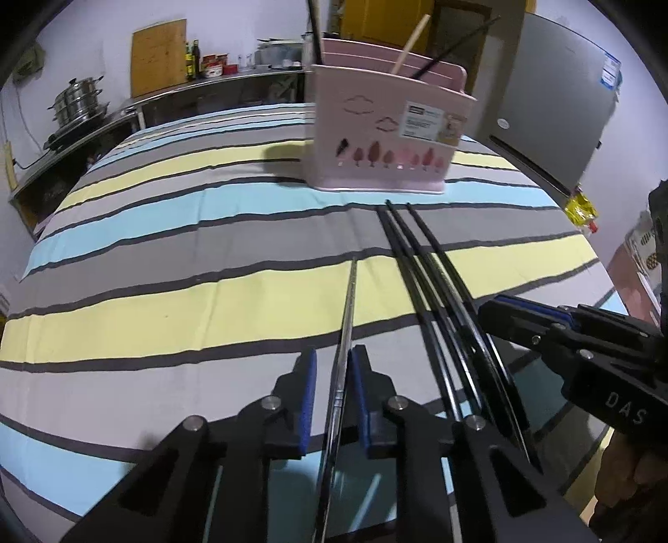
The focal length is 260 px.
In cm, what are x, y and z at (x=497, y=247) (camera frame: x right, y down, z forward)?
(14.8, -3.5, 19.2)

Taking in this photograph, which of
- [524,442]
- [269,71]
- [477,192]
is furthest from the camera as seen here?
[269,71]

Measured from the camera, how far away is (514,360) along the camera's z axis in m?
0.128

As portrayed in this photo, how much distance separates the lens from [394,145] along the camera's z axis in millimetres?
190

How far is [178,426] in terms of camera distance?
0.204 feet

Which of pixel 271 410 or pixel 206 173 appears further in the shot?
pixel 206 173

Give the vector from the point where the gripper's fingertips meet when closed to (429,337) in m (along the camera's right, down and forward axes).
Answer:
(0.056, -0.006, 0.004)

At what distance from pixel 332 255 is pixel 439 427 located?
12.1cm

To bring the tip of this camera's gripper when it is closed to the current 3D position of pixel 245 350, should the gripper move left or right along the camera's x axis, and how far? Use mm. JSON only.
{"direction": "left", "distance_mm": 42}

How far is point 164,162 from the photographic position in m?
0.234

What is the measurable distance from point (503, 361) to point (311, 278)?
0.426ft

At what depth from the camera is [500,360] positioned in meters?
0.123

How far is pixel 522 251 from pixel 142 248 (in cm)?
32.6

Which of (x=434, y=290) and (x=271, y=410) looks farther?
(x=434, y=290)

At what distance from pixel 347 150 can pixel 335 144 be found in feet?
0.039

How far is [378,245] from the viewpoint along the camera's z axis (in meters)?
0.174

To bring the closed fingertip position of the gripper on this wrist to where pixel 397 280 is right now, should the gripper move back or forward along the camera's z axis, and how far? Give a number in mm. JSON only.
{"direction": "forward", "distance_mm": 27}

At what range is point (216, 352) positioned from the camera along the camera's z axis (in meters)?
0.118

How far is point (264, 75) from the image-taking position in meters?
0.859

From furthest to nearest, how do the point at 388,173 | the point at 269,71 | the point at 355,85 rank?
the point at 269,71 → the point at 388,173 → the point at 355,85

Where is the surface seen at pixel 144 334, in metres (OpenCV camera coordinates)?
(-0.106, 0.027, 0.117)

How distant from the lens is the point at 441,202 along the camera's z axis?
0.724ft

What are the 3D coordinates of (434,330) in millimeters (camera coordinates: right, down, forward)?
(60, 25, 138)

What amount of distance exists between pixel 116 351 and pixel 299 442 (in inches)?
4.79

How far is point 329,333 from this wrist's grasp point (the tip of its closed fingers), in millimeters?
11

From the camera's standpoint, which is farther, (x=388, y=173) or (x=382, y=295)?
(x=388, y=173)

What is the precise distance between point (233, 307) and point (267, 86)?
5.289 ft
